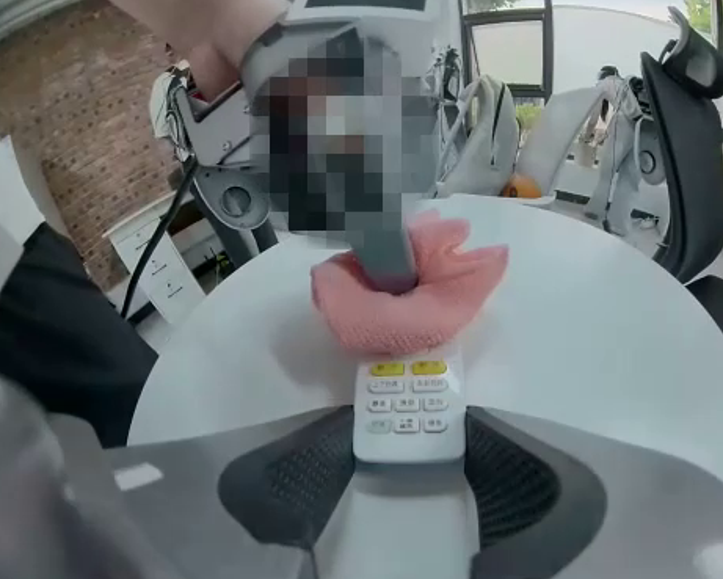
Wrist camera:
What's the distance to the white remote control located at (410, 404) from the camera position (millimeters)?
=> Somewhere near 94 mm.
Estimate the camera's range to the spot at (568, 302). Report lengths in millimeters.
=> Estimated at 135 mm.
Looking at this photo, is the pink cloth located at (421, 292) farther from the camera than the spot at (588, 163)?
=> no
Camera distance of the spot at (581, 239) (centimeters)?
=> The spot at (581, 239) sits about 18.2 cm away.
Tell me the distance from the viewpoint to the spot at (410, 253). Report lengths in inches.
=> Somewhere near 4.6 in.
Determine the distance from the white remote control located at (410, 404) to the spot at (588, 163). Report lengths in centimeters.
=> Best guess: 293.2 cm.
